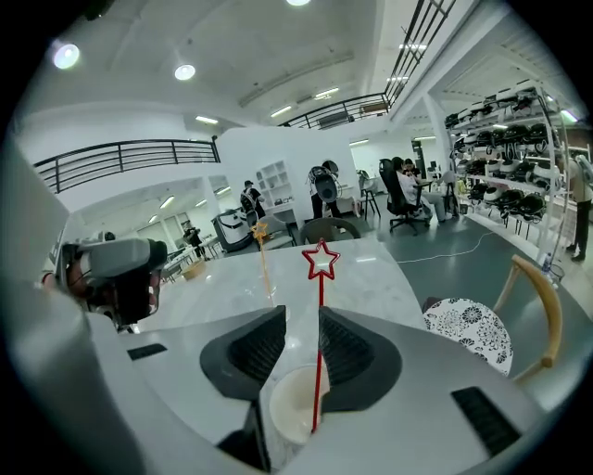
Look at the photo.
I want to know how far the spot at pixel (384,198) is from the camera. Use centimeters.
426.7
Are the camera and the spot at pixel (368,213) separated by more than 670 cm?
No.
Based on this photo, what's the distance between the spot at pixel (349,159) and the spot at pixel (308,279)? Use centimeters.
361.0
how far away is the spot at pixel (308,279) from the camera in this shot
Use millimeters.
420
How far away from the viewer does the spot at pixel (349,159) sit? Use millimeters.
3083
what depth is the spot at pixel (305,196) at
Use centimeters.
369.3
